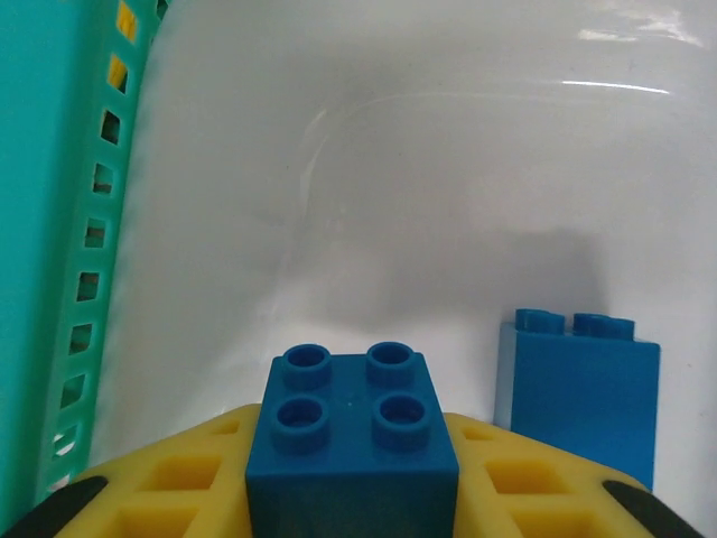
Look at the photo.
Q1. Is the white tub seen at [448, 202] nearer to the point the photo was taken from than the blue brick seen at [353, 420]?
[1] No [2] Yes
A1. 1

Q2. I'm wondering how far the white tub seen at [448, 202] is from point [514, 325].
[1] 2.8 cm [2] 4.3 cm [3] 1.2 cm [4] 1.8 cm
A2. 2

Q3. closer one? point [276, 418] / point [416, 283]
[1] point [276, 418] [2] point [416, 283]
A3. 1

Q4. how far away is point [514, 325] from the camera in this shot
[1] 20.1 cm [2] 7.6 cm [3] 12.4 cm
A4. 3

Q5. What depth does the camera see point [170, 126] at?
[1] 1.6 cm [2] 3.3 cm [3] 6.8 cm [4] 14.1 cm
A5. 4

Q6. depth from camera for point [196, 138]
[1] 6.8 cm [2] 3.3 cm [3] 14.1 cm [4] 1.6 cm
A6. 3

